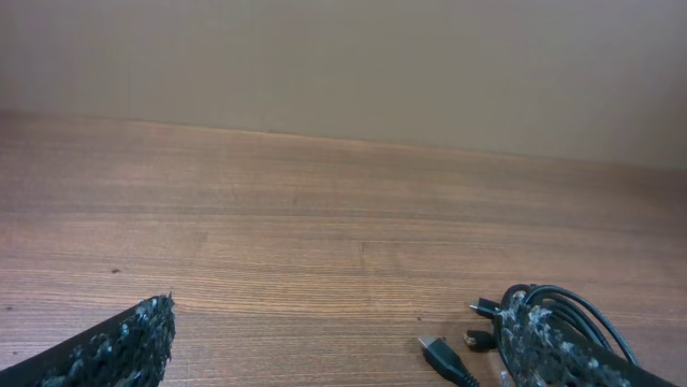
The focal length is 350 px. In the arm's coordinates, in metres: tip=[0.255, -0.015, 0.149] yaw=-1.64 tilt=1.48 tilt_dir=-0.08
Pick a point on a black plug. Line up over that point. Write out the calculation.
Black plug: at (444, 360)
Going straight down, the gripper lands: below the picture
Error right in the picture ≈ 0.095 m
Error up in the picture ≈ 0.092 m
Picture right, in the arm's axes = (cos(yaw), sin(yaw)) = (cos(-1.64), sin(-1.64)) = (-0.069, -0.998)
Picture up, in the arm's axes = (-sin(yaw), cos(yaw)) = (0.998, -0.069)
Move = error right * picture right + error up * picture up = 0.095 * (-0.069, -0.998) + 0.092 * (0.998, -0.069) = (0.085, -0.101) m
New position = tip + move = (0.255, -0.015) + (0.085, -0.101) = (0.340, -0.116) m
Length of the move = sqrt(0.085^2 + (-0.101)^2) = 0.132 m
Lined up already (within 0.02 m)? 0.132 >= 0.02, so no
